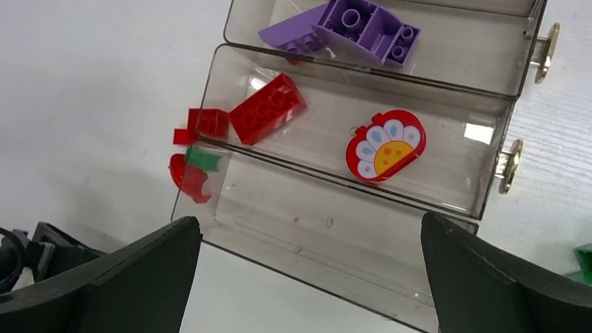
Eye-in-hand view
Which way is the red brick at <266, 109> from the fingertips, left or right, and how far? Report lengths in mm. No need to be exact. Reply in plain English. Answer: Best guess: 44 mm left.
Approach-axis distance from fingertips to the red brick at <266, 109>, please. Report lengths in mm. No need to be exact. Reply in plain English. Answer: That'd be 187 mm.
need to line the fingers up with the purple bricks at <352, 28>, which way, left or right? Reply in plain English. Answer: Looks like right.
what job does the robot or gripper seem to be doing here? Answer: It looks like sorting toy building bricks into clear compartments.
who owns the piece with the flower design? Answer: can't tell from a photo
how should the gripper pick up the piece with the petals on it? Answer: Grip it gently by its outer edges and lift it straight up so it clears the clear walls.
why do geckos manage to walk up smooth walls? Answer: Their toe pads are covered in tiny hairs that cling to surfaces through weak molecular forces.
